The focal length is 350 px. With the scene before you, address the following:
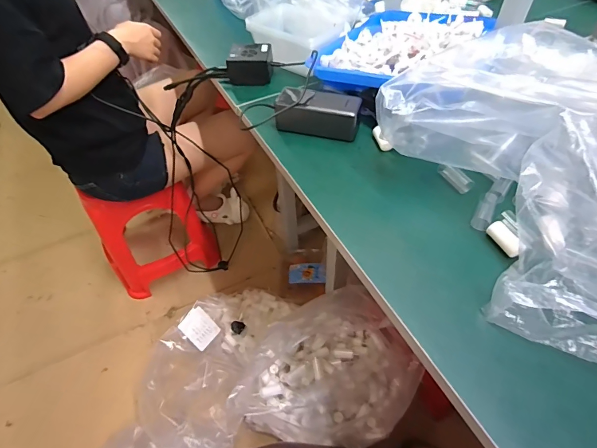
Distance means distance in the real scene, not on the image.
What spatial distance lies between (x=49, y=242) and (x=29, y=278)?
155mm

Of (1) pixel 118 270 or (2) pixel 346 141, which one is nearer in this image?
(2) pixel 346 141

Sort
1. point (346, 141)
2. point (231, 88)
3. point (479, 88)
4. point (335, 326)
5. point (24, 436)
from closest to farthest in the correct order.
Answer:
1. point (479, 88)
2. point (346, 141)
3. point (231, 88)
4. point (335, 326)
5. point (24, 436)

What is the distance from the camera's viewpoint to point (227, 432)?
0.879 metres

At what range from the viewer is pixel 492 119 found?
0.413m

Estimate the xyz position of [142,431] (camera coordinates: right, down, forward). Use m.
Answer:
(-0.381, 0.507, 0.863)

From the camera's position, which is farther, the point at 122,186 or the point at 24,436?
the point at 24,436

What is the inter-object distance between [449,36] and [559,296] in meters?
0.412

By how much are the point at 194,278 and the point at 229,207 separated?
0.280 m

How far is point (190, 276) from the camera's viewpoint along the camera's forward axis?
4.088ft

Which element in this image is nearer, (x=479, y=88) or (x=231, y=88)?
(x=479, y=88)

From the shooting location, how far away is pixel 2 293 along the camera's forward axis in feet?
4.069

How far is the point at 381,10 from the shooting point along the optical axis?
81.1 centimetres

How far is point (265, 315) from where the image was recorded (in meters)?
1.091

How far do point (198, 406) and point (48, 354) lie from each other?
1.892 ft

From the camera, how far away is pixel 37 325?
1.180 meters

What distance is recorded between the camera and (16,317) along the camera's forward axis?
1.193 metres

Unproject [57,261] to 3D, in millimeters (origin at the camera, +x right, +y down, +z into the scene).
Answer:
(-892, 140, 1305)

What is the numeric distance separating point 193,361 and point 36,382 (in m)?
0.508

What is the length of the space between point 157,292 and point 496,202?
1097 mm

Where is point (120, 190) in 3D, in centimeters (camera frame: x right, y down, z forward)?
(-43.5, -8.1, 86.3)

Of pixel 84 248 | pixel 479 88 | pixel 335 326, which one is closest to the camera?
pixel 479 88

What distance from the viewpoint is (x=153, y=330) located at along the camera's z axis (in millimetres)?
1143
